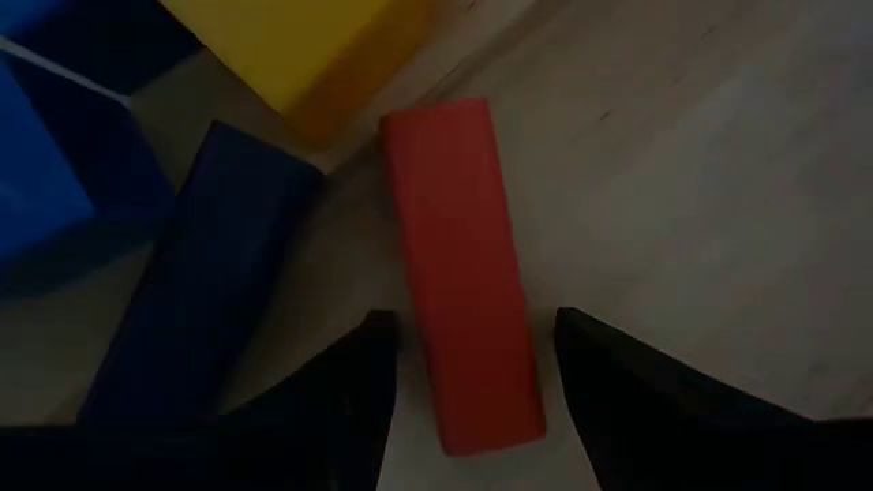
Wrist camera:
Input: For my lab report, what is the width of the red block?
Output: The real-world width of the red block is close to 0.024 m.
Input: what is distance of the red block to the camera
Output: The depth of the red block is 0.094 m.
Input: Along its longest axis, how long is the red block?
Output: End to end, the red block spans about 0.076 m.
